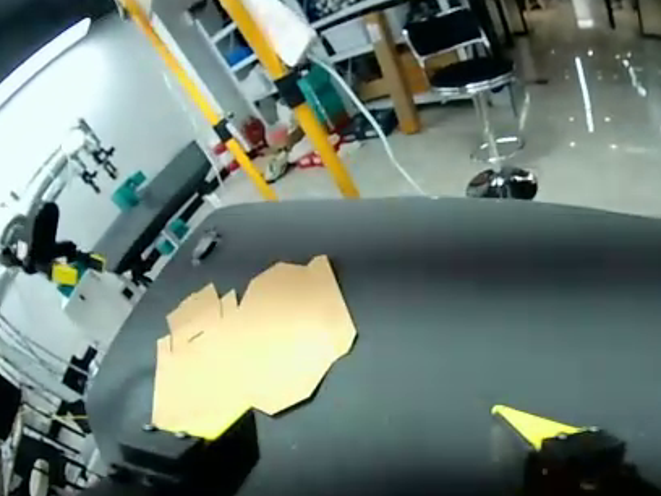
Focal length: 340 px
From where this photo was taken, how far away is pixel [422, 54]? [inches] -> Around 50.8 in.
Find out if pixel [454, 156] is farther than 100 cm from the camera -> Yes.
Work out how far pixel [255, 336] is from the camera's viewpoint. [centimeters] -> Around 49.5 cm.
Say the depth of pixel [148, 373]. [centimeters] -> Around 58.3 cm.
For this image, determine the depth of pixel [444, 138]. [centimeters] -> Around 217.8 cm.
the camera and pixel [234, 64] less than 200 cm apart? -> No.
